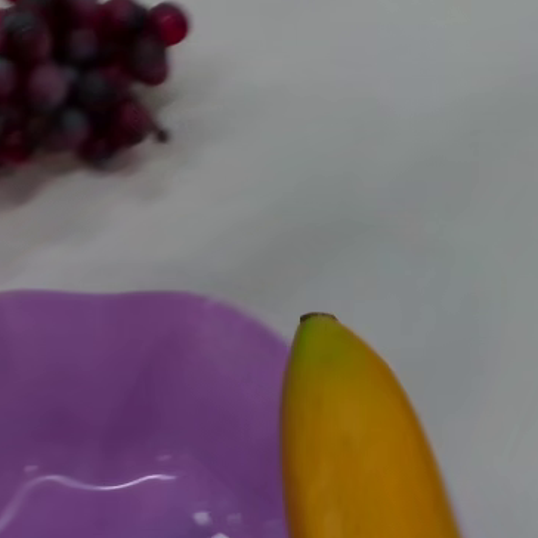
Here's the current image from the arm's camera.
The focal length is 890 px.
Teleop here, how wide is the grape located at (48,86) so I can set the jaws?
1.7 centimetres

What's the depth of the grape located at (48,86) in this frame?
34.2 centimetres

